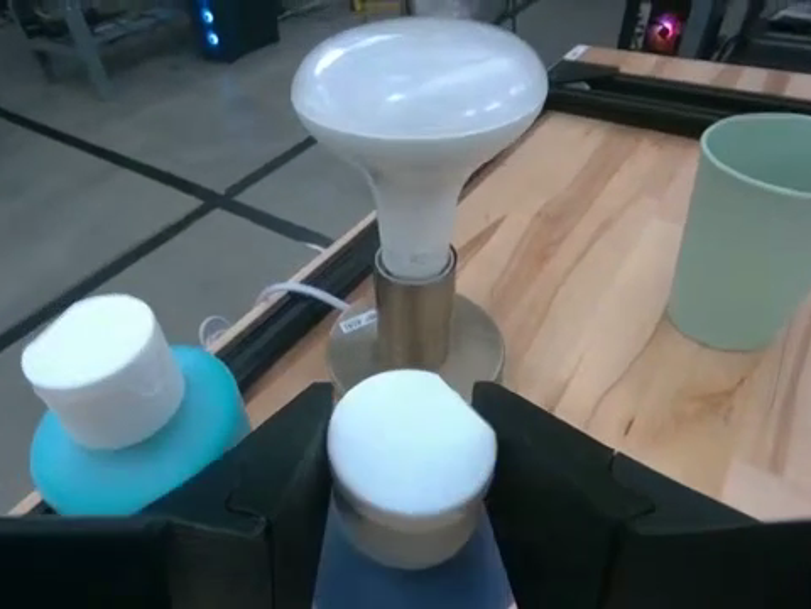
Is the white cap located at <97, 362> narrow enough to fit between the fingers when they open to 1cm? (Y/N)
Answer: N
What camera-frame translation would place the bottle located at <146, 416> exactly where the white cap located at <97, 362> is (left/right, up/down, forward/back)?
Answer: Left: 0.7cm, up: 1.2cm, back: 0.8cm
